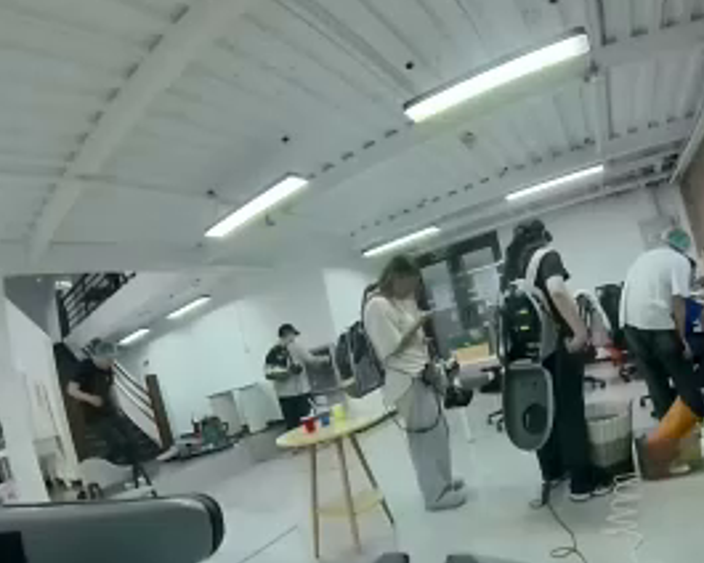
Find the depth of the spot at 375,160.

roughly 3.67 meters

What's the distance from my viewpoint to the spot at 460,35?

roughly 2.45 meters

Camera-to-spot at 540,3 range?

roughly 2.16 meters

Can you tell me whether the spot at 649,30 or the spot at 572,428 is closer to the camera?

the spot at 572,428

